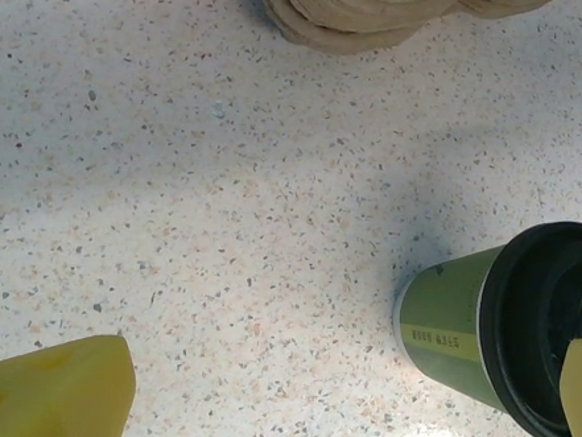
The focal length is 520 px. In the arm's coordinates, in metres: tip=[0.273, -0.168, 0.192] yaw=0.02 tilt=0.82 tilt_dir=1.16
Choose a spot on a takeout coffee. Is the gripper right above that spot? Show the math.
Takeout coffee: at (473, 314)
Where the gripper would land: (201, 327)
Offset right in the image ≈ 0.092 m
Offset up in the image ≈ 0.007 m
Image right, in the arm's axes = (cos(yaw), sin(yaw)) = (cos(0.02), sin(0.02)) = (1.000, 0.020)
Image up, in the arm's axes = (-sin(yaw), cos(yaw)) = (-0.020, 1.000)
Move = offset right × image right + offset up × image up = 0.092 × (1.000, 0.020) + 0.007 × (-0.020, 1.000) = (0.092, 0.009) m
New position = tip + move = (0.273, -0.168) + (0.092, 0.009) = (0.365, -0.159) m
Length of the move = √(0.092² + 0.009²) = 0.092 m
Lined up (within 0.02 m)? 0.092 ≥ 0.02, so no
